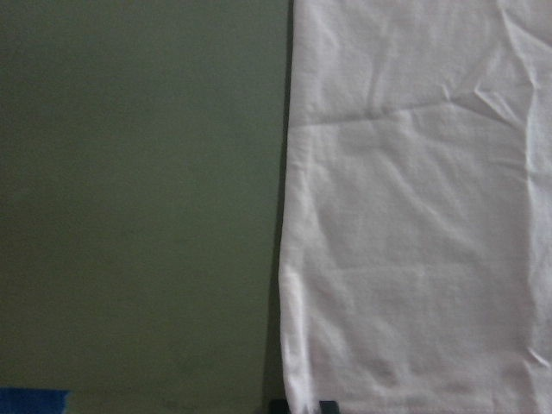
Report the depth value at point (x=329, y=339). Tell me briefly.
Looks like 161 millimeters.
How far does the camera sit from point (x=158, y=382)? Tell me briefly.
About 154 millimeters.
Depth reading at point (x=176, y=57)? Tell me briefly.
Looks like 163 millimeters.
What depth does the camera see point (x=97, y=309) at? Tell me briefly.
It's about 154 millimeters away.
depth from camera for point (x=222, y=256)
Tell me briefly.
159 millimeters, roughly.
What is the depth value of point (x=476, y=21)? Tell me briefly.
The depth is 176 millimeters.
